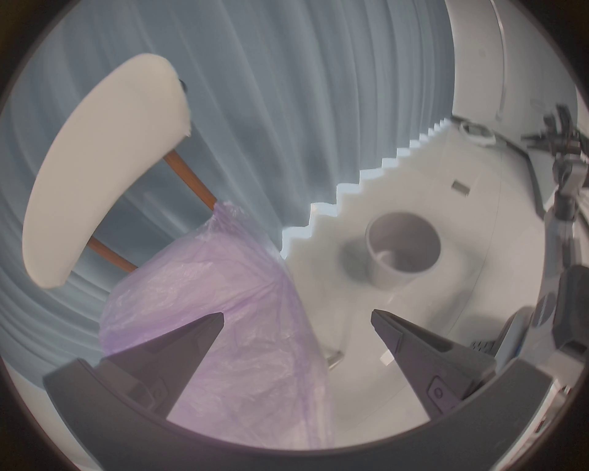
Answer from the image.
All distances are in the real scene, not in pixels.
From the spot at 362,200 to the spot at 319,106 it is 53.6 centimeters.
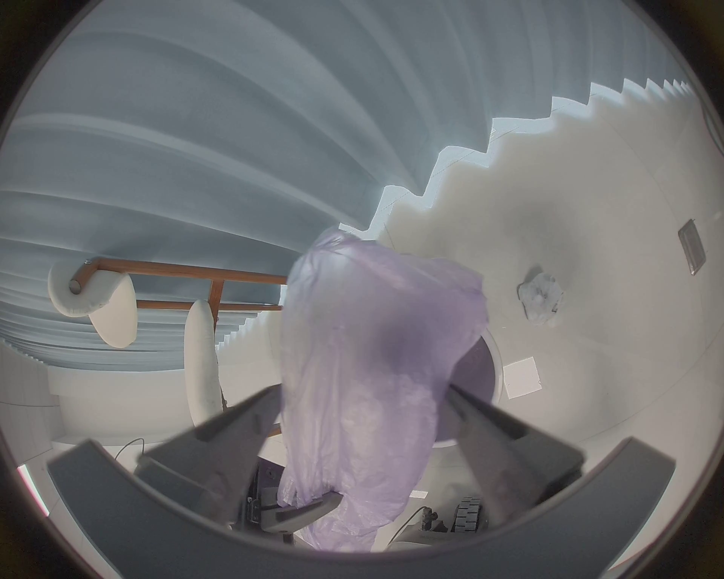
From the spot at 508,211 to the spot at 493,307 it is 23.4 centimeters.
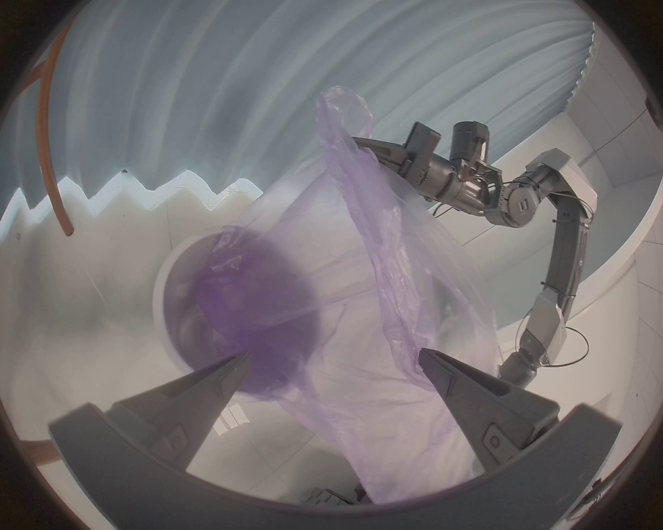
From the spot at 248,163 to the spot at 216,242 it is 43.3 centimeters.
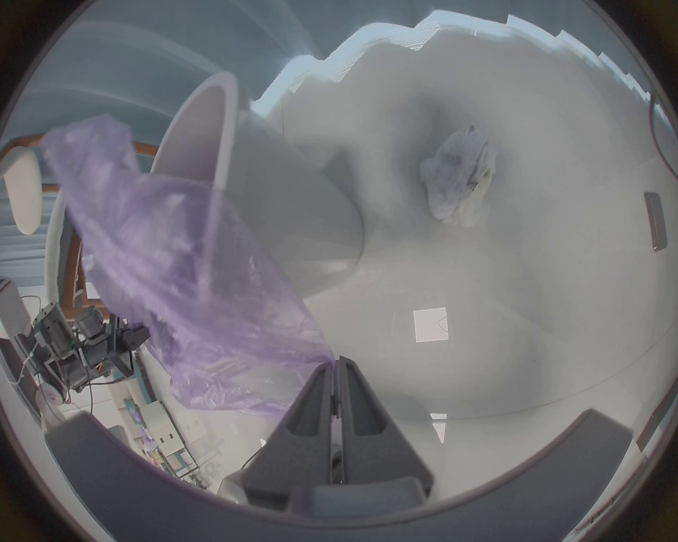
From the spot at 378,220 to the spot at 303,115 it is 30.0 centimeters.
